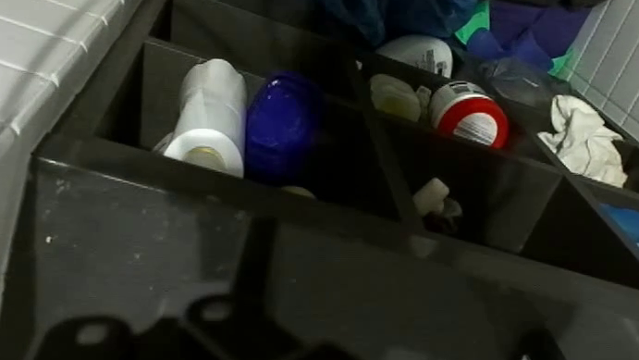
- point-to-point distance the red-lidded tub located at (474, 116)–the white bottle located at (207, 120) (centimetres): 47
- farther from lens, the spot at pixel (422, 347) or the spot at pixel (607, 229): spot at pixel (607, 229)
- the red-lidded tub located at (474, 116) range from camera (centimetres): 91
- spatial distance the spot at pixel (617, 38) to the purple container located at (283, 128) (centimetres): 83
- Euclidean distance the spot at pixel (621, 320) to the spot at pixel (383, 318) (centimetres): 18
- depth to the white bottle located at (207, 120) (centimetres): 54
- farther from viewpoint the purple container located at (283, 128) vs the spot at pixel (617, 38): spot at pixel (617, 38)
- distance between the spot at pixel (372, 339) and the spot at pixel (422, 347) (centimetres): 4
